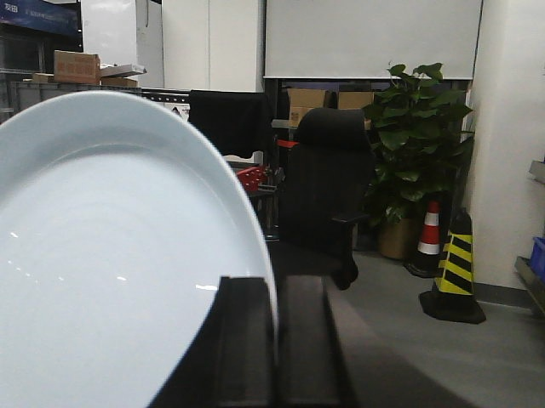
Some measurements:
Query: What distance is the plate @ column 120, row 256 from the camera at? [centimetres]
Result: 16.6 cm
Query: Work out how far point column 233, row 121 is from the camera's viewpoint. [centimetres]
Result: 222.8 cm
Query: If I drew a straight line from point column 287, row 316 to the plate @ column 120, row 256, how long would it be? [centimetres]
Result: 9.5 cm
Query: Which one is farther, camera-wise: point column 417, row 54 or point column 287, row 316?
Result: point column 417, row 54
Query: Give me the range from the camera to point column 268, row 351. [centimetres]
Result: 8.4 cm
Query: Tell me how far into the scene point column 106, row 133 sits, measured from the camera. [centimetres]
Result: 17.7 cm
